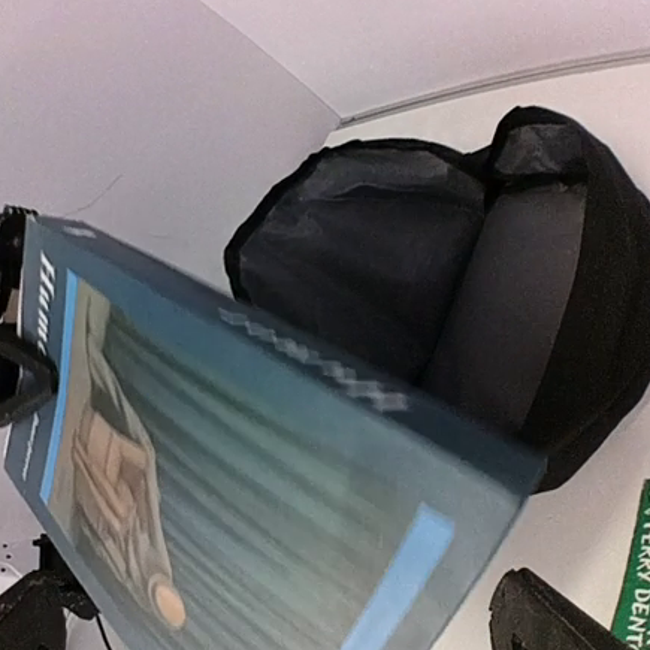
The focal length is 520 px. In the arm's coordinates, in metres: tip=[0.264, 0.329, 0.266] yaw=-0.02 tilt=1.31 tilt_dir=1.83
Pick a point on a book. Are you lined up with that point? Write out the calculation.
Book: pixel (278, 517)
Spot straight below the gripper: (431, 624)
Offset right in the picture ~ -0.036 m
Offset up in the picture ~ 0.038 m
Picture right, in the arm's axes = (cos(yaw), sin(yaw)) = (cos(-0.02), sin(-0.02)) = (1.000, -0.020)
Picture up, in the arm's axes = (-sin(yaw), cos(yaw)) = (0.020, 1.000)
Move = offset right * picture right + offset up * picture up = -0.036 * (1.000, -0.020) + 0.038 * (0.020, 1.000) = (-0.035, 0.039) m
New position = tip + move = (0.264, 0.329) + (-0.035, 0.039) = (0.229, 0.368) m
Distance to move = sqrt((-0.035)**2 + 0.039**2) = 0.052 m
Lined up (within 0.02 m)? 0.052 >= 0.02, so no
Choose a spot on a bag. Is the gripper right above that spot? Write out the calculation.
Bag: pixel (499, 277)
Spot straight below the gripper: (431, 624)
Offset right in the picture ~ 0.011 m
Offset up in the picture ~ 0.280 m
Picture right, in the arm's axes = (cos(yaw), sin(yaw)) = (cos(-0.02), sin(-0.02)) = (1.000, -0.020)
Picture up, in the arm's axes = (-sin(yaw), cos(yaw)) = (0.020, 1.000)
Move = offset right * picture right + offset up * picture up = 0.011 * (1.000, -0.020) + 0.280 * (0.020, 1.000) = (0.017, 0.280) m
New position = tip + move = (0.264, 0.329) + (0.017, 0.280) = (0.281, 0.609) m
Distance to move = sqrt(0.017**2 + 0.280**2) = 0.281 m
Lined up (within 0.02 m)? 0.281 >= 0.02, so no
